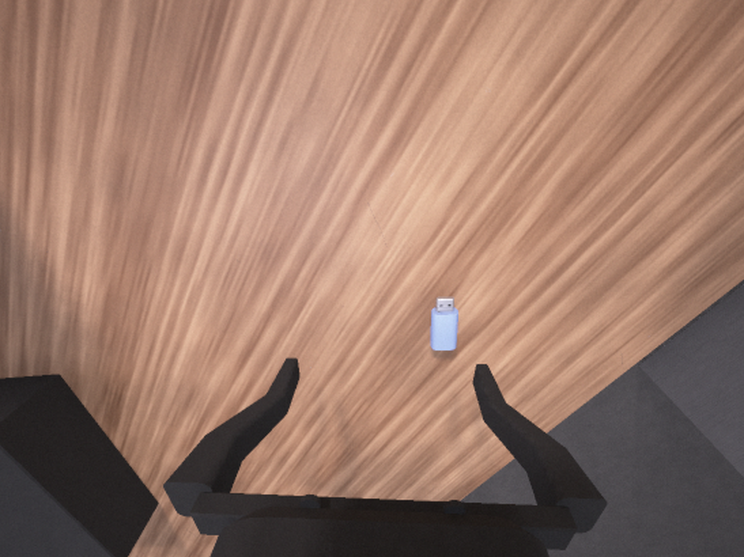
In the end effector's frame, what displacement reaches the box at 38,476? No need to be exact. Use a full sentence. Measured from the fingertips in the gripper frame, the box at 38,476 lies 18 cm left, 7 cm down and 0 cm back.
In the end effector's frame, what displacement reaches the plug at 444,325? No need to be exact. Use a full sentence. Measured from the fingertips in the gripper frame, the plug at 444,325 lies 3 cm right, 0 cm up and 3 cm forward.
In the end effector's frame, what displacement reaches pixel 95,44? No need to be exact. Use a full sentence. Measured from the fingertips in the gripper frame, pixel 95,44 lies 10 cm left, 11 cm up and 4 cm forward.
